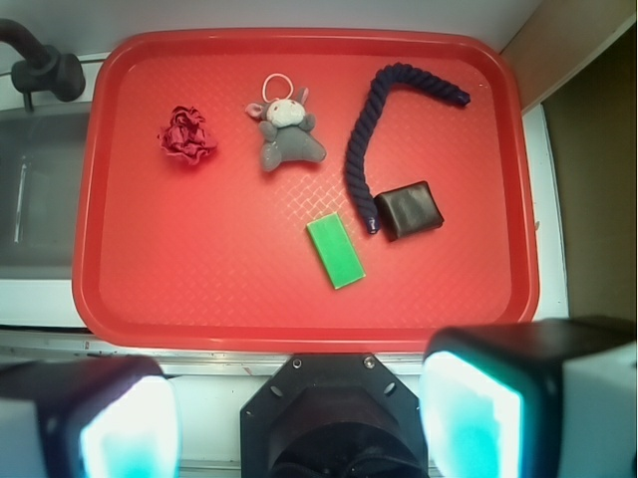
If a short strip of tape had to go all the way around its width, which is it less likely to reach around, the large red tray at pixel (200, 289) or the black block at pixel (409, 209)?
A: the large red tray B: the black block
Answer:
A
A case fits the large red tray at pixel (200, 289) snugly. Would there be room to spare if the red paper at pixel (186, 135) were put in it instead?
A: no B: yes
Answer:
B
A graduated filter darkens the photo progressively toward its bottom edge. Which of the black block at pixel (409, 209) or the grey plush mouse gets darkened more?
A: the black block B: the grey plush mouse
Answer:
A
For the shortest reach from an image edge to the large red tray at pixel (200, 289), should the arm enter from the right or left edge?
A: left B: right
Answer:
A
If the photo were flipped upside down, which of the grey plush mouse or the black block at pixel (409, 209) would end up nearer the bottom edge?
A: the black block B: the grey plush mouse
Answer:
B
